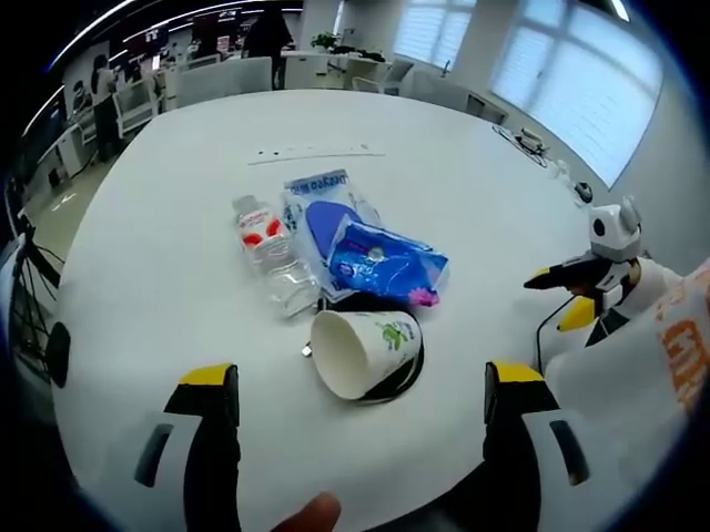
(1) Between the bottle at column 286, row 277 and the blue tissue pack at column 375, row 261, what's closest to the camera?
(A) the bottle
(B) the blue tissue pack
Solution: A
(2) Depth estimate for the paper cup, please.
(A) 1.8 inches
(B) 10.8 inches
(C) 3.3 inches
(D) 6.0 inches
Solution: D
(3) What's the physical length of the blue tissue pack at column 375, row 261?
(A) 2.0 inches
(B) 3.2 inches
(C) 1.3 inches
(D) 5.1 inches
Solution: D
